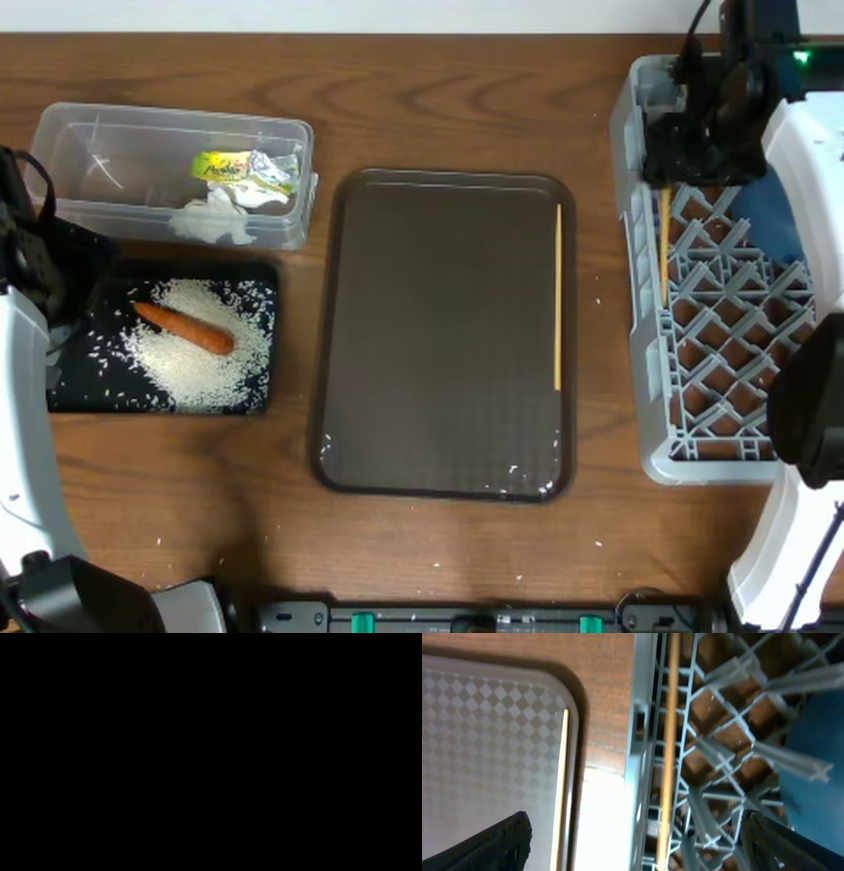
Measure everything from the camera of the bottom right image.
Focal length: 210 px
**Quick one: fingertip distance to the dark-blue bowl seen at (816, 808)?**
13.3cm

